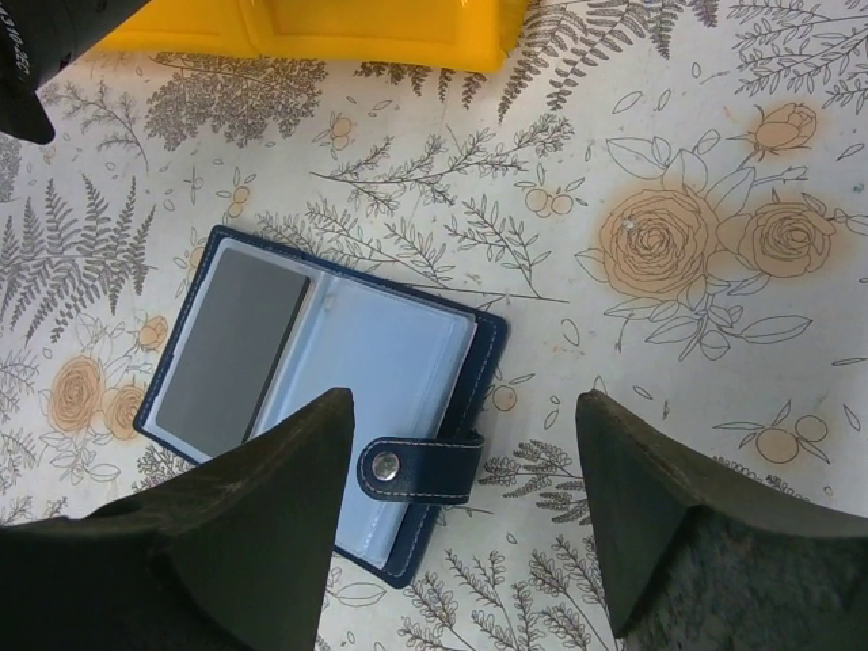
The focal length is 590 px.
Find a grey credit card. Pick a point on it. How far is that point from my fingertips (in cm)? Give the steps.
Where the fingertips would meet: pixel (463, 404), depth ≈ 14.9 cm
Grey credit card: pixel (239, 328), depth ≈ 25.4 cm
Forward = object depth − fingertip depth = 25.4 − 14.9 = 10.5 cm
Right of the fingertips ≈ -9.8 cm
Down from the fingertips ≈ -2.0 cm
Total distance = √(forward² + right² + down²) = √(10.5² + (-9.8)² + (-2.0)²) = 14.5 cm
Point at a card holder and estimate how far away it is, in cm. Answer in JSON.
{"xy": [379, 338], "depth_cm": 22.8}
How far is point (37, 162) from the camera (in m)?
0.358
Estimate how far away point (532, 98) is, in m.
0.238
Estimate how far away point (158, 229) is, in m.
0.304
